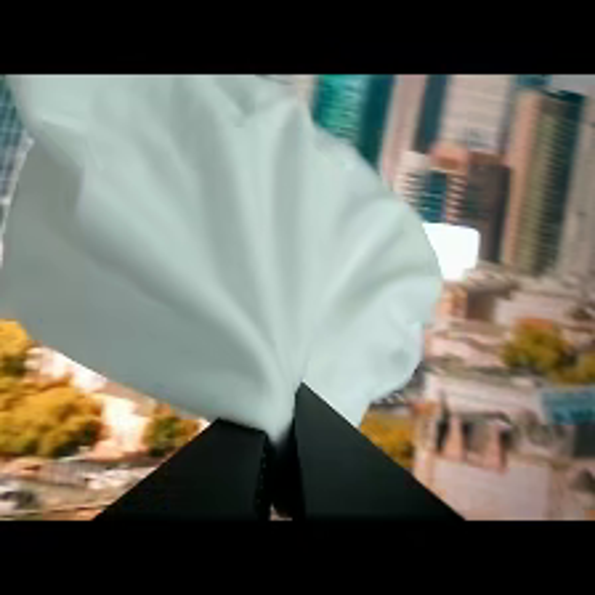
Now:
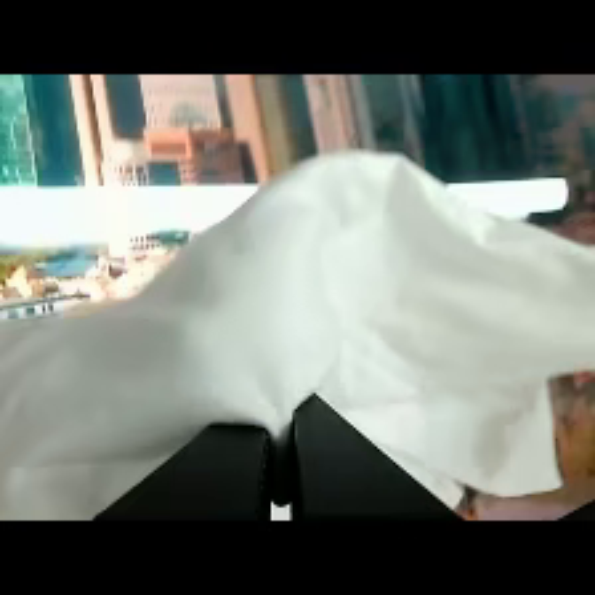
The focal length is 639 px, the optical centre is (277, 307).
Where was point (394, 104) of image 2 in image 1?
out of view
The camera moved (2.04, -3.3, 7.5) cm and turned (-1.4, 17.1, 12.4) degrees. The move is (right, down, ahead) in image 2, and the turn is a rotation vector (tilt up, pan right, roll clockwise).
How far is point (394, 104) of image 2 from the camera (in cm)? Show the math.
Match in image 1: out of view, so can't triangulate
Depth: about 49.8 cm
